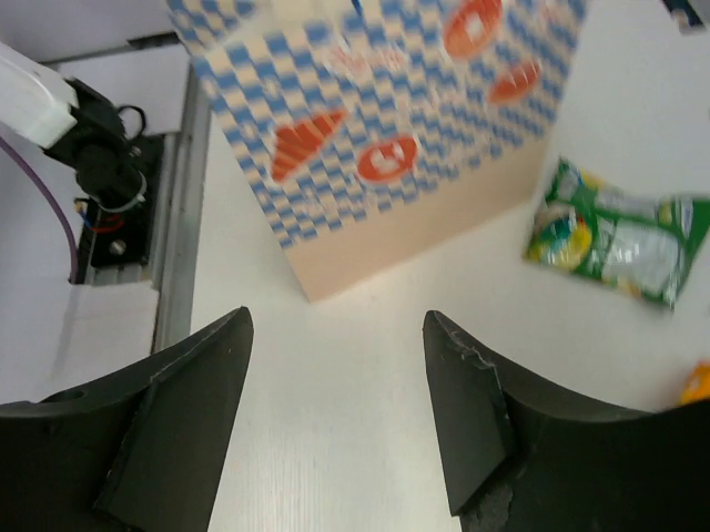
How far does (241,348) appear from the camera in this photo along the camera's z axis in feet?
0.449

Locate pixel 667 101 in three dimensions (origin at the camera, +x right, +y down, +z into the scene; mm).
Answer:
(391, -215, 539)

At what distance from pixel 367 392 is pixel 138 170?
426mm

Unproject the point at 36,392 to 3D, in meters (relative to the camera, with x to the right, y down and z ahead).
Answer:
(-0.344, 0.130, 0.463)

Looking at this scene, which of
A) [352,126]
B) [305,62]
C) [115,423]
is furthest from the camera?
[352,126]

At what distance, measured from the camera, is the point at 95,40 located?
691mm

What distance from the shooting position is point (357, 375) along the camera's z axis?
0.433 meters

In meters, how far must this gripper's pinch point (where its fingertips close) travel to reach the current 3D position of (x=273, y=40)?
0.180

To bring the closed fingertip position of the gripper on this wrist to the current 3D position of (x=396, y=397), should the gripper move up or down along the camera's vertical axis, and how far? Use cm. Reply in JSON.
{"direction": "down", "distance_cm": 10.4}

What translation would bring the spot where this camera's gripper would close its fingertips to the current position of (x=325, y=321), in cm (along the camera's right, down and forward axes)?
(-2.5, 3.6, 31.2)

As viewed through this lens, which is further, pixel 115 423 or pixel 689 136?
pixel 689 136

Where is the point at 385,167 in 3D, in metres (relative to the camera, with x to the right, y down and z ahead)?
(0.024, -0.085, 0.351)

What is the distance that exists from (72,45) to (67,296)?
450 mm

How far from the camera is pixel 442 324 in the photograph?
0.422 feet

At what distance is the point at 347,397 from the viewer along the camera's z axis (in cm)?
42.4

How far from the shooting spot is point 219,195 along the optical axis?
0.551 meters

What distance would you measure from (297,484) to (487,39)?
0.395 meters

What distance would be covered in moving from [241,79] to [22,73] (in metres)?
0.270

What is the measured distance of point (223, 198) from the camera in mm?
548

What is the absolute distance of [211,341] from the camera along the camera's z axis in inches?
4.32

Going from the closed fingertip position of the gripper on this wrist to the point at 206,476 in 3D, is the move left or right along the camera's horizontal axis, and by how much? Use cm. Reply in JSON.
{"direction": "left", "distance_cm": 3.1}

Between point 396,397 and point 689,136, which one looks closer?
point 396,397

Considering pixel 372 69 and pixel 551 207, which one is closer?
pixel 372 69

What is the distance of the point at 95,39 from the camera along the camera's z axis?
0.689 meters

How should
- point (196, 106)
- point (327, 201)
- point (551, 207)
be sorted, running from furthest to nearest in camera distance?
point (196, 106) > point (551, 207) > point (327, 201)

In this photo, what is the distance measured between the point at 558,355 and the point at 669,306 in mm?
113

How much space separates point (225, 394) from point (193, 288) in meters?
0.405
